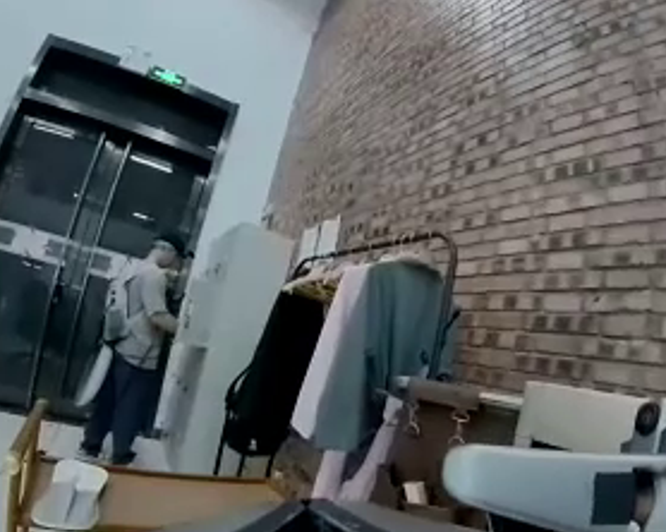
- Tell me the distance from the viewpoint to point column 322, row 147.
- Point column 322, row 147 sits 281 cm from the camera.
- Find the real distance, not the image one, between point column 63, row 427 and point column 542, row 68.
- Point column 63, row 427 and point column 542, row 68 sit about 378 cm from each other.
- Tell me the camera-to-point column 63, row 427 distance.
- Point column 63, row 427 appears at a camera distance of 229 cm.
